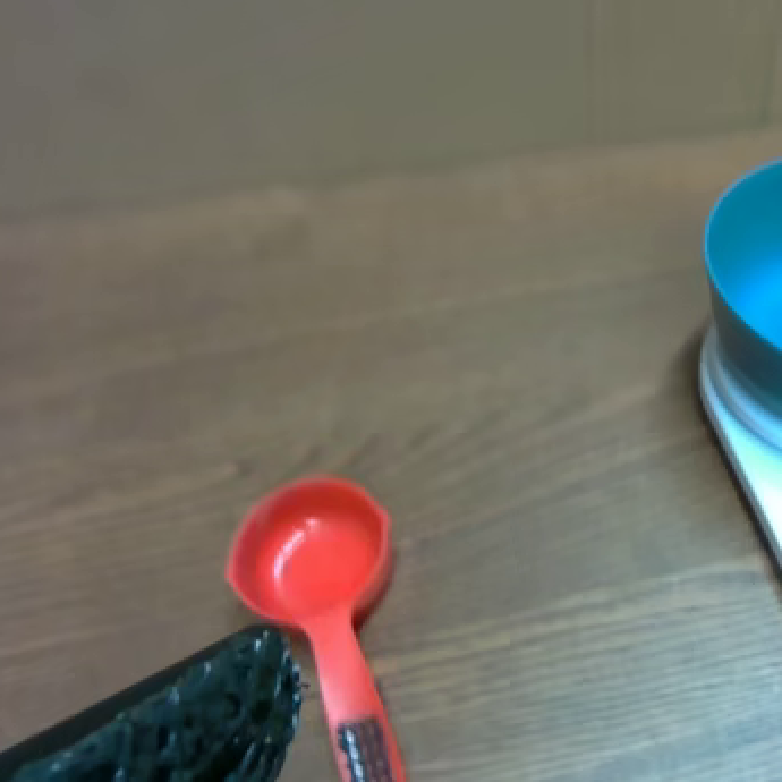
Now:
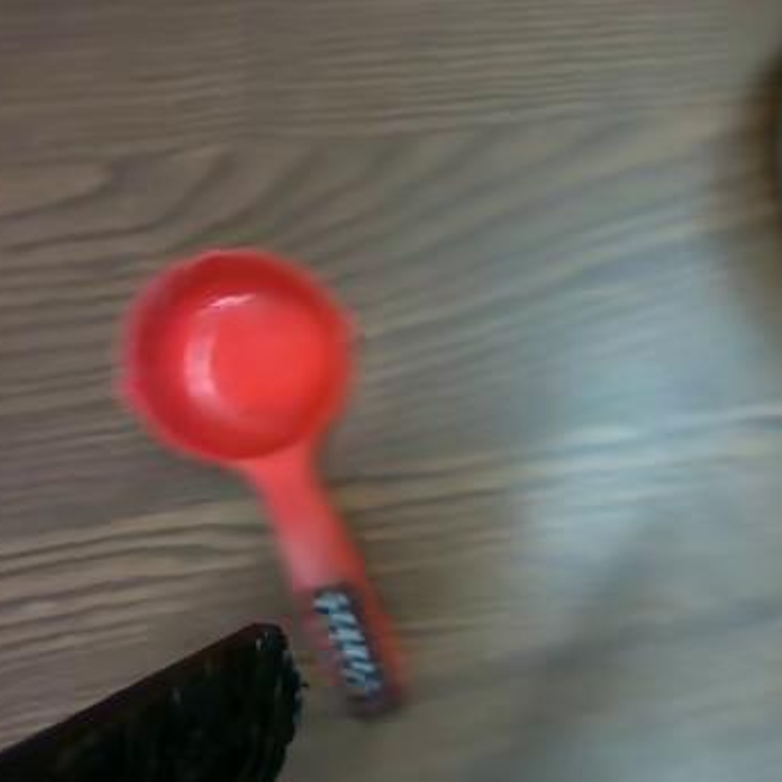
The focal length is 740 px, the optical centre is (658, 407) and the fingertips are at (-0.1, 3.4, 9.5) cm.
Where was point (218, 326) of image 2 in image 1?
[296, 537]
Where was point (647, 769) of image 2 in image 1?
out of view
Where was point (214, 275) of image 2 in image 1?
[296, 500]
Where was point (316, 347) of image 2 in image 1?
[363, 544]
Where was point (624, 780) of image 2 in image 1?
out of view
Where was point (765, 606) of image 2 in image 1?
[742, 730]
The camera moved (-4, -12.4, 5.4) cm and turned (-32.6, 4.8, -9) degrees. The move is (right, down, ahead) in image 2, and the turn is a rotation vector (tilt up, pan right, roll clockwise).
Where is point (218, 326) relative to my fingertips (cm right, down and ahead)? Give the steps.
Match in image 1: (296, 537)
Lens distortion: small
With the camera's turn undone = (296, 537) rotated by (32.6, -4.8, 9) degrees = (194, 19)
Disparity in y = 19 - 326 = -307 px
Pixels from centre = 19 - 407 = -388 px
Depth = (focal length * move down - pixels from centre * move ahead) / disparity = (740 * (-12.4) - (-388) * 5.4) / (-307) = (-9176 - (-2095.2)) / (-307) = -7080.8 / (-307) = 23.1 cm
Right of the camera ≈ -13.9 cm
Down from the camera ≈ -2.6 cm
From the fingertips = (right, down, depth) - fingertips = (-13.9, -2.6, 23.1) - (-0.1, 3.4, 9.5) = (-13.8, -6.0, 13.6) cm
Between the fingers? no
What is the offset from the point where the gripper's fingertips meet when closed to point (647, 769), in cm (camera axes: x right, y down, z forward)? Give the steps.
Match in image 1: out of view, so can't triangulate
Depth ≈ 26.0 cm
Right of the camera = (x - centre x) * depth / focal length = (647 - 658) * 26.0 / 740 = -0.4 cm
Down from the camera = (y - centre y) * depth / focal length = (769 - 407) * 26.0 / 740 = 12.7 cm
From the fingertips = (right, down, depth) - fingertips = (-0.4, 12.7, 26.0) - (-0.1, 3.4, 9.5) = (-0.3, 9.3, 16.5) cm
Between the fingers? no
